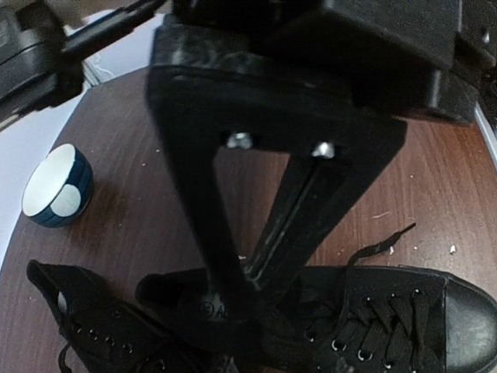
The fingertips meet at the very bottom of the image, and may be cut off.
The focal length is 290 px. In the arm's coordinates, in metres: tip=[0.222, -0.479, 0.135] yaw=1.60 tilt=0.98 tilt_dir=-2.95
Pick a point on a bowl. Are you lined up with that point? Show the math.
Bowl: pixel (59, 188)
Going straight down, the gripper lands at: (313, 369)
Gap right in the picture ≈ -0.278 m
Gap up in the picture ≈ 0.163 m
Picture right, in the arm's axes = (cos(yaw), sin(yaw)) = (cos(1.60), sin(1.60)) = (-0.029, 1.000)
Picture up, in the arm's axes = (-sin(yaw), cos(yaw)) = (-1.000, -0.029)
Move = gap right * picture right + gap up * picture up = -0.278 * (-0.029, 1.000) + 0.163 * (-1.000, -0.029) = (-0.155, -0.283) m
New position = tip + move = (0.222, -0.479) + (-0.155, -0.283) = (0.067, -0.762) m
Distance to move = sqrt((-0.155)^2 + (-0.283)^2) = 0.323 m
Lined up (within 0.02 m)? 0.323 >= 0.02, so no
